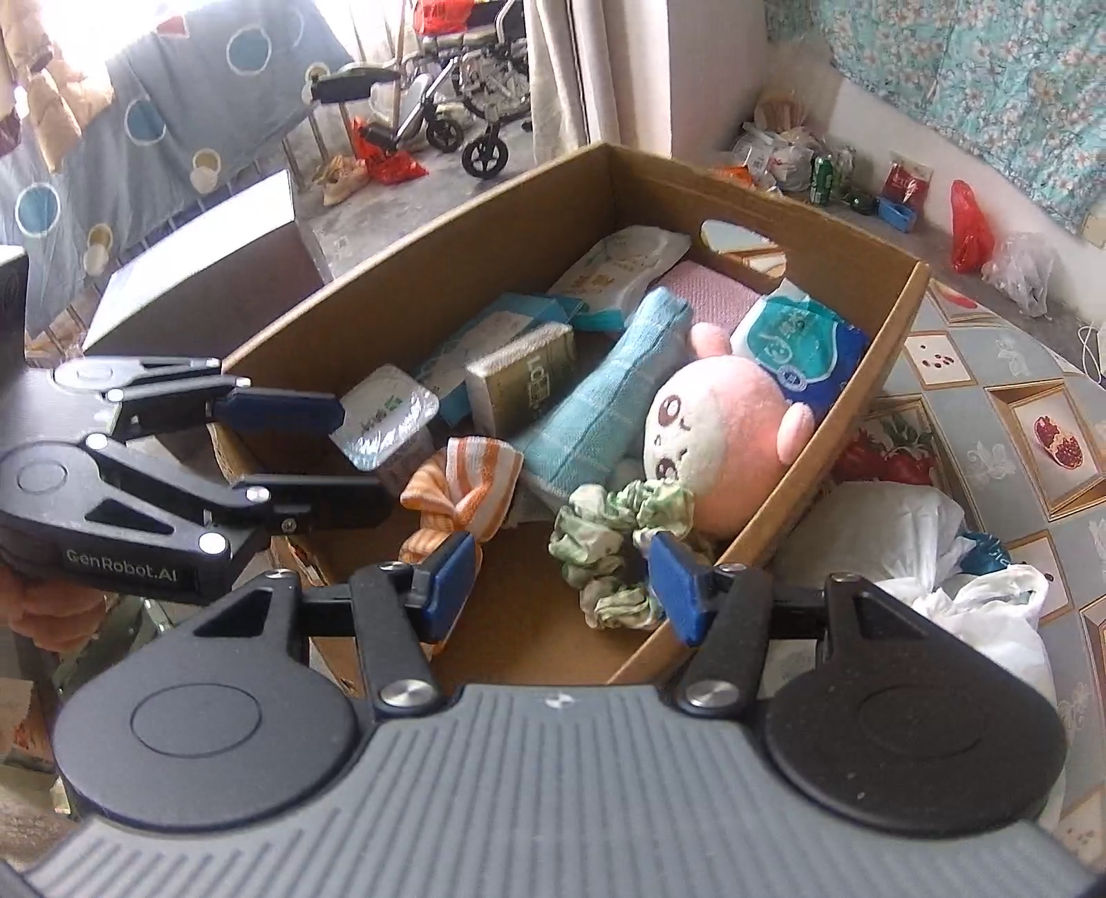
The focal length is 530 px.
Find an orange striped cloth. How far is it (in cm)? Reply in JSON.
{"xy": [460, 488], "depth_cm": 28.9}
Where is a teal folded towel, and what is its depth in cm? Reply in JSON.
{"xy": [602, 408], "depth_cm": 31.1}
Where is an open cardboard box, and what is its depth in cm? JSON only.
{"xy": [854, 398], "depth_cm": 24.0}
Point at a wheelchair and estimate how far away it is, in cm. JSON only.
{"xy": [457, 83], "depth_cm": 163.9}
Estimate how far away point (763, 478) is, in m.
0.24
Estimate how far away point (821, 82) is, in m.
1.35
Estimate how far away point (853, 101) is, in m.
1.31
